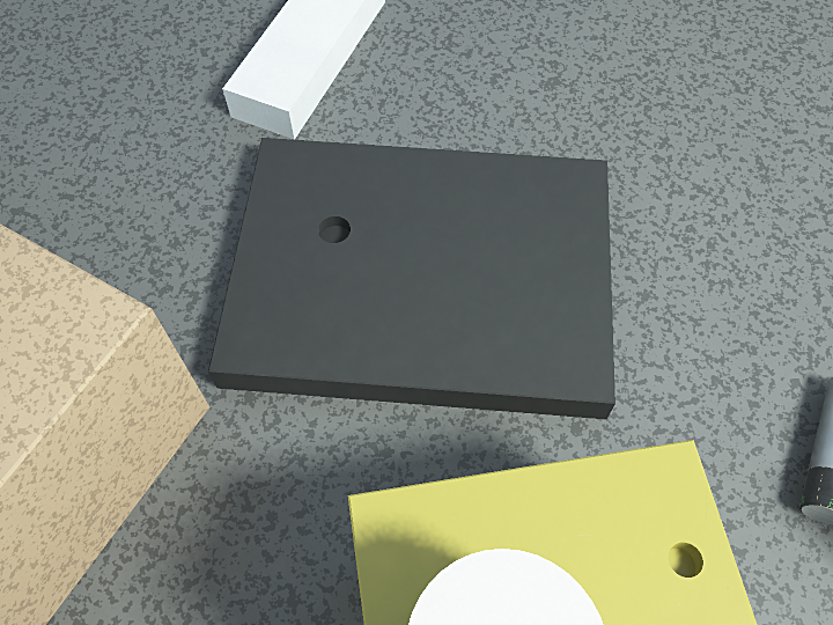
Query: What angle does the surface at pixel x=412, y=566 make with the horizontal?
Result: about 0°
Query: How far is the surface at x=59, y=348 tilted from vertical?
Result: about 90°
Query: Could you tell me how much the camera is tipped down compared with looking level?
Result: about 61°
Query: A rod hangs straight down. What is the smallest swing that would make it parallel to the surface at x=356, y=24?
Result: about 1°
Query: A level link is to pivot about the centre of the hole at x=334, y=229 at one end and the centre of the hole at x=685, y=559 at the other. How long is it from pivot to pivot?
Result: about 6 inches
